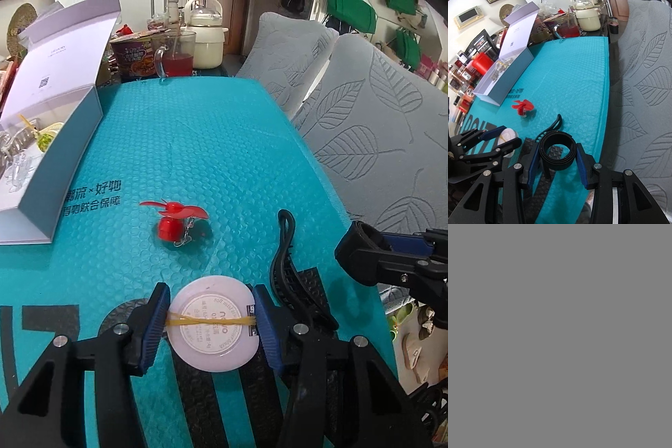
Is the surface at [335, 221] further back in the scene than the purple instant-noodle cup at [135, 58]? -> no
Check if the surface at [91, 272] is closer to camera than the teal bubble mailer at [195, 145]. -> yes
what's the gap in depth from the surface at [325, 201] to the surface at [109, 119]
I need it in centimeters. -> 4.7 cm
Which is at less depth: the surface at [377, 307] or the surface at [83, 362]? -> the surface at [83, 362]
